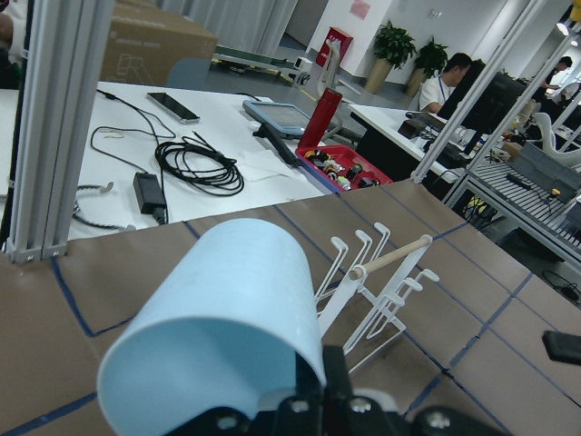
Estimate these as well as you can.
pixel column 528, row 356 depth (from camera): 88 cm
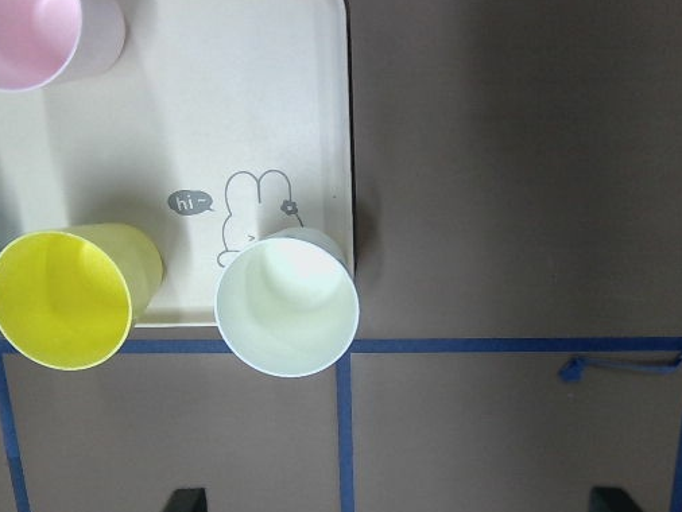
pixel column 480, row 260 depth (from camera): 40 cm
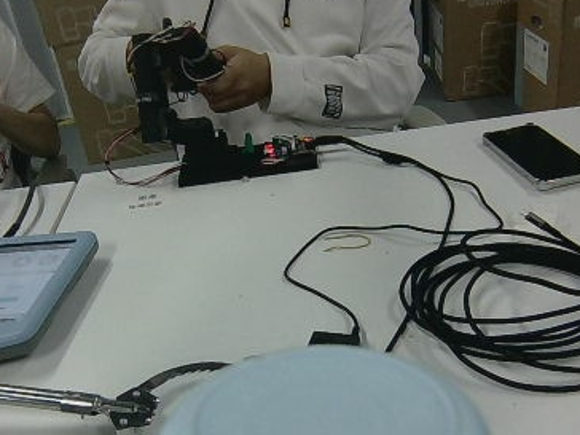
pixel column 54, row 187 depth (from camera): 109 cm
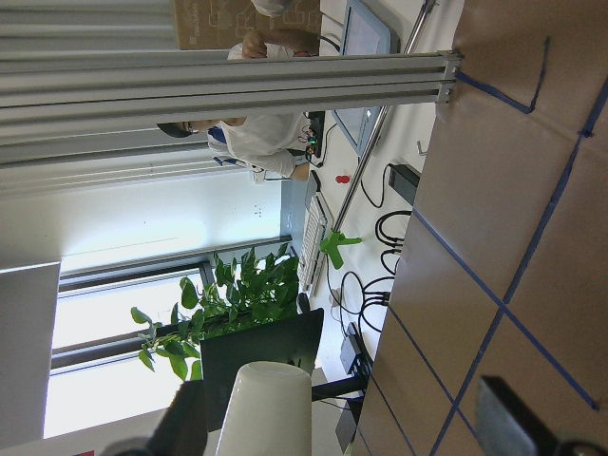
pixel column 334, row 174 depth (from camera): 126 cm
